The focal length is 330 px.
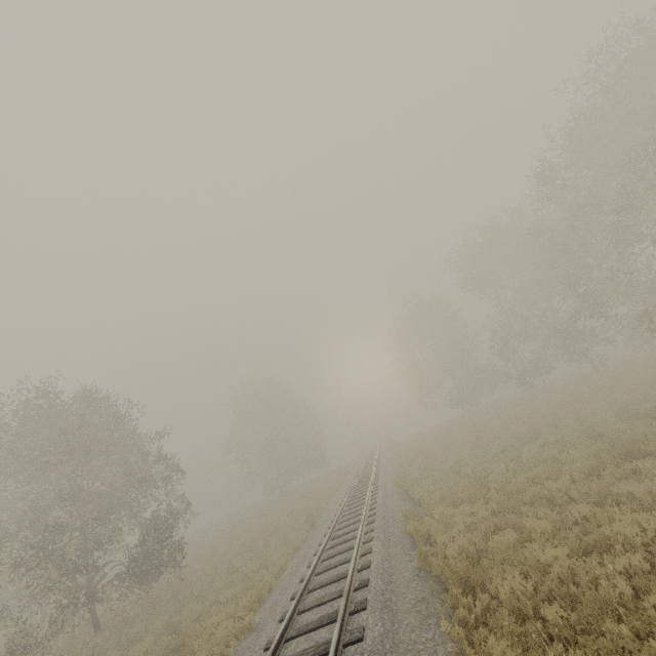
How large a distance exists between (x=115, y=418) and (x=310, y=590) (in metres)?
15.7

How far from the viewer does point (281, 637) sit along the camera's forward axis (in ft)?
24.0

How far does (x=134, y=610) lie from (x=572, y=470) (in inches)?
834

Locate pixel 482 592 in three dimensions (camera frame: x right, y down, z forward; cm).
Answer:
(307, 528, 654)

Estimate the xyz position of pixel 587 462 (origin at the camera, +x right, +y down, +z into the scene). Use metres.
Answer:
(8.21, 4.26, 10.36)

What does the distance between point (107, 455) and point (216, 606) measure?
10257 millimetres

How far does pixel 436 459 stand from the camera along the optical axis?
23219 mm

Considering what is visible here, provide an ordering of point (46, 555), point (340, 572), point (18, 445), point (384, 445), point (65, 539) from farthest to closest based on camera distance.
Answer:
point (384, 445) > point (18, 445) > point (65, 539) > point (46, 555) > point (340, 572)

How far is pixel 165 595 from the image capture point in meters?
17.7

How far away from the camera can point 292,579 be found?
11461 mm

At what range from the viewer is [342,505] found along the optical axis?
1811 centimetres

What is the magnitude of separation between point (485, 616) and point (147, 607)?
18545 mm

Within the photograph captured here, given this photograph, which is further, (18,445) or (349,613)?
(18,445)

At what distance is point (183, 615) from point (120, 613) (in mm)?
8124

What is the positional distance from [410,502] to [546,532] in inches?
324

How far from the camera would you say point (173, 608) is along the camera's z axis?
14594mm

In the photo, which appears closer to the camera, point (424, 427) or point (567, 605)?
point (567, 605)

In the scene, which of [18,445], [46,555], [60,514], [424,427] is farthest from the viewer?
[424,427]

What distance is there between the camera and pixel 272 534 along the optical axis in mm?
21234

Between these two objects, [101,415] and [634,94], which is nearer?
[101,415]
